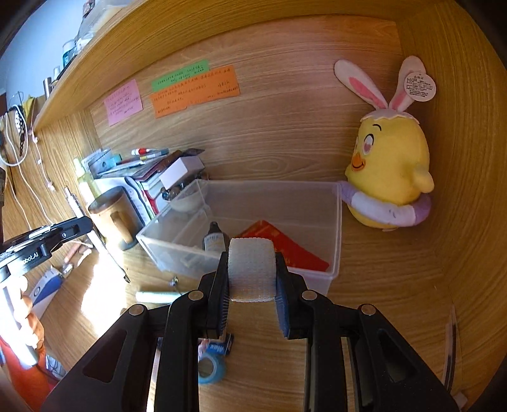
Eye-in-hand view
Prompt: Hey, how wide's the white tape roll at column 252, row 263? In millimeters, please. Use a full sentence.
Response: A grasp on the white tape roll at column 252, row 263 requires a jaw opening of about 24mm.

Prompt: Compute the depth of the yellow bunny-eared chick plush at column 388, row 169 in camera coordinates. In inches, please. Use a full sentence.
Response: From where the picture was taken, the yellow bunny-eared chick plush at column 388, row 169 is about 7.6in away.

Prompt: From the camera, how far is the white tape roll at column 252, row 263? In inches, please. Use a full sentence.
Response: The white tape roll at column 252, row 263 appears at a camera distance of 3.8in.

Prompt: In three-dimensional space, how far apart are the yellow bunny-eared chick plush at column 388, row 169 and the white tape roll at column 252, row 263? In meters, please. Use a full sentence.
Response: As the crow flies, the yellow bunny-eared chick plush at column 388, row 169 to the white tape roll at column 252, row 263 is 0.208m.

